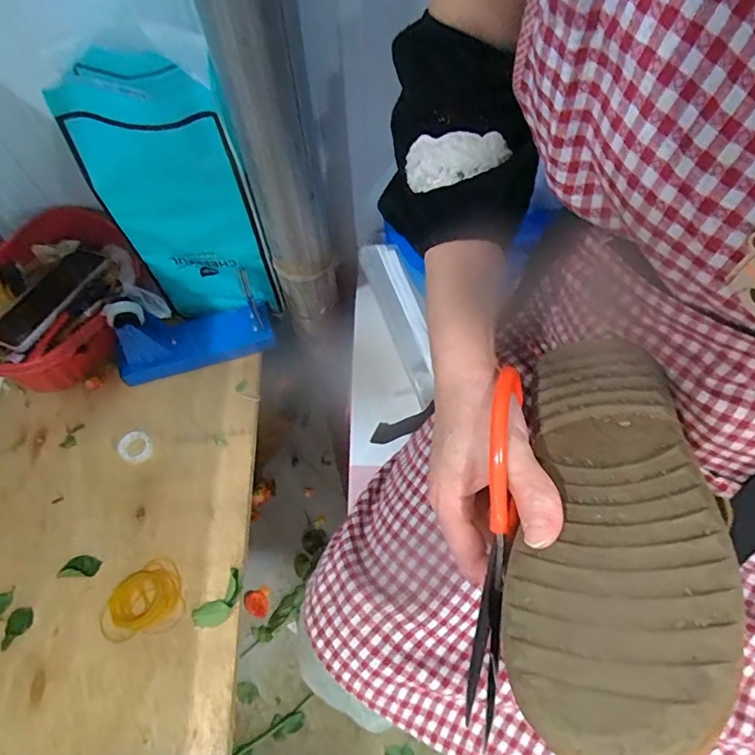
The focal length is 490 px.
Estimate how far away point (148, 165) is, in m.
0.50
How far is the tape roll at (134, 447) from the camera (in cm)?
61.1
